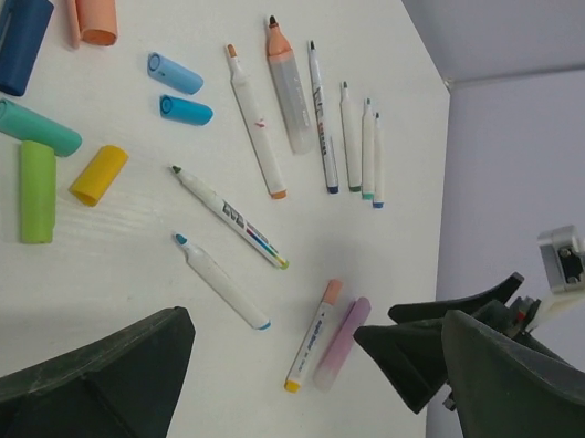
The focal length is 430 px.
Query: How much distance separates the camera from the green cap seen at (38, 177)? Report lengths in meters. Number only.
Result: 0.179
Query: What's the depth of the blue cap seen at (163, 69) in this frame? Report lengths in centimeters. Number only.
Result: 23.1
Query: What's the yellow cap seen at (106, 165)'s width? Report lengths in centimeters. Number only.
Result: 1.2
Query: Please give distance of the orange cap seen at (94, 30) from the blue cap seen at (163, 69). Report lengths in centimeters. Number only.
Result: 4.7
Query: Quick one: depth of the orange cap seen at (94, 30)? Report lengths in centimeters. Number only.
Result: 18.6
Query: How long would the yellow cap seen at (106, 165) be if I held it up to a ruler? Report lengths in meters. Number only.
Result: 0.032
